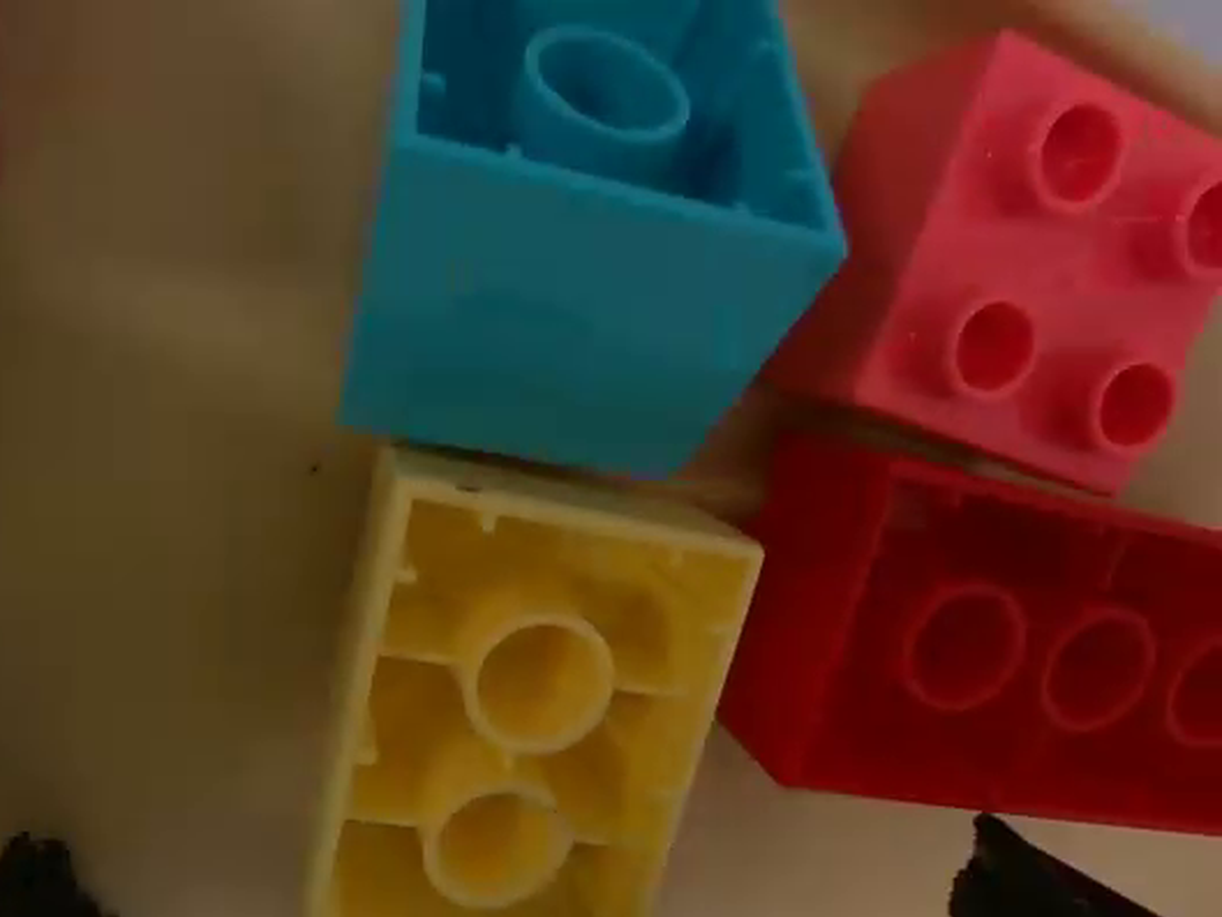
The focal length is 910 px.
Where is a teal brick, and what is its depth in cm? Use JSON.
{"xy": [541, 349], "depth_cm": 7.1}
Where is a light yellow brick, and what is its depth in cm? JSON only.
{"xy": [520, 719], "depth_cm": 8.3}
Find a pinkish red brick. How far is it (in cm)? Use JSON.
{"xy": [1061, 278], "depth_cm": 8.1}
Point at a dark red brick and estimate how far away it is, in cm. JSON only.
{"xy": [992, 647], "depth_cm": 9.2}
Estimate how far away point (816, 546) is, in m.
0.091
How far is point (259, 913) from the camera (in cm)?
10.6
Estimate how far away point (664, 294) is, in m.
0.066
